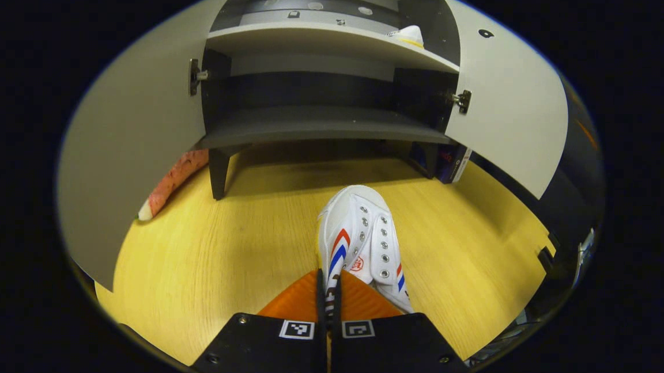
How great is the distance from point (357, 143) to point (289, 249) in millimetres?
409

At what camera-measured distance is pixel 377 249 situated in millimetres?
159

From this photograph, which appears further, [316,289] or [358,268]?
[358,268]

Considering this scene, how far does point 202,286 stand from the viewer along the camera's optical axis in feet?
0.50

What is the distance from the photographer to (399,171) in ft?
1.36

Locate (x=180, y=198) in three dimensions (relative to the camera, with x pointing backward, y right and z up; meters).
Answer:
(-0.272, -0.299, -0.024)

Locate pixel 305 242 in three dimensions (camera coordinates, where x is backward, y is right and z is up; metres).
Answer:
(-0.237, -0.035, -0.086)

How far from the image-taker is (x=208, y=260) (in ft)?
0.61

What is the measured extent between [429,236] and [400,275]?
0.491ft

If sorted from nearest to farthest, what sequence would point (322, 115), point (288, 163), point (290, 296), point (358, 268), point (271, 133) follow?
point (290, 296), point (358, 268), point (271, 133), point (322, 115), point (288, 163)

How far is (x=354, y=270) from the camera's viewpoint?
14.5 centimetres

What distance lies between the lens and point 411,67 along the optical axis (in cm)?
35.4

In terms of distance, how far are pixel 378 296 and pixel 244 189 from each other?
0.997 ft

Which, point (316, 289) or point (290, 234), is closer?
point (316, 289)

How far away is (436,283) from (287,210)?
0.26 m

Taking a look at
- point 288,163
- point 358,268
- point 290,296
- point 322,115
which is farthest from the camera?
point 288,163

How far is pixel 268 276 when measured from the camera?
0.19 metres

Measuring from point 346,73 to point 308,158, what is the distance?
0.28 m

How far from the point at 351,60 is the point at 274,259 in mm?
524

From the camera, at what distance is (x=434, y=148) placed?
35.8cm

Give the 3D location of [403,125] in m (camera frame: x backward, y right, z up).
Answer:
(-0.313, 0.136, 0.132)

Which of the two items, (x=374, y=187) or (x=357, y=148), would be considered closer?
(x=374, y=187)

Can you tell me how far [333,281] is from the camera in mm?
113
